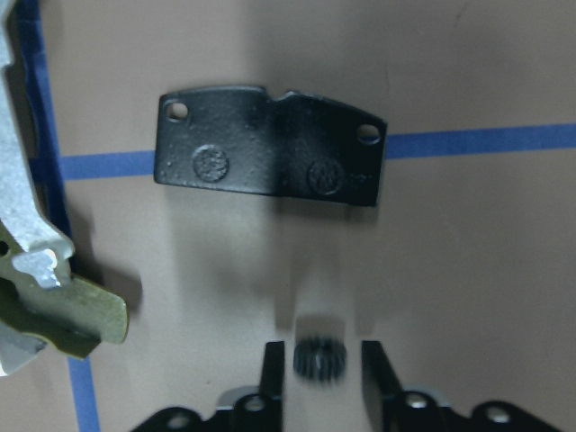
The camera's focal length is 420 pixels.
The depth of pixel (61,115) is 17.1 centimetres.
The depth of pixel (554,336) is 18.9 centimetres.
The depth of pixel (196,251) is 18.0 centimetres.
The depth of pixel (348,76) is 17.0 centimetres.
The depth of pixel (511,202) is 17.8 centimetres.
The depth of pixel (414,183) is 17.7 centimetres.
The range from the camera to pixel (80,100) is 17.1 centimetres.
